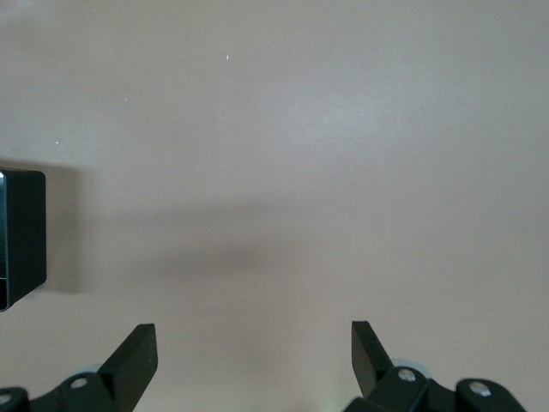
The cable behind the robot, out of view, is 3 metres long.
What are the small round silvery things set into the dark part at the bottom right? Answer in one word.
Screws
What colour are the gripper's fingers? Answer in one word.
Black
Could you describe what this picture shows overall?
A plain, pale surface with soft shadows and a few tiny specks fills most of the view. A dark, box-like object is partly visible at the left edge, and the two dark fingers of a gripper reach in from the bottom.
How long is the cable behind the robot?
The cable behind the robot is 3 metres long.
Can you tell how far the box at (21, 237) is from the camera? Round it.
57 centimeters
